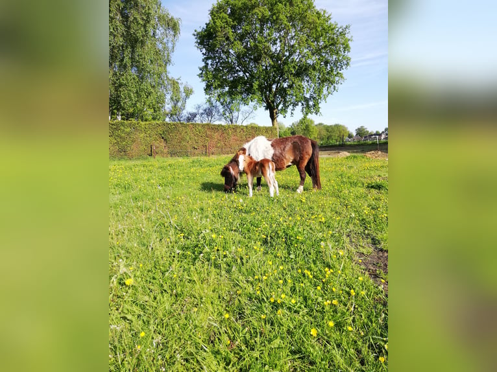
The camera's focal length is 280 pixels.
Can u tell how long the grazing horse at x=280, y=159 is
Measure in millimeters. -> I'd put the grazing horse at x=280, y=159 at 1614 millimeters.
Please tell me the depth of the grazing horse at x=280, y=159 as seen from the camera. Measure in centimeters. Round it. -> 474 centimeters.
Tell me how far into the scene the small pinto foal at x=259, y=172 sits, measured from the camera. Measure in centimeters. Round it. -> Roughly 435 centimeters from the viewpoint.
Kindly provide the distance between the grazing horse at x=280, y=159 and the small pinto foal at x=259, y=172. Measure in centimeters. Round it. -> Looks like 60 centimeters.
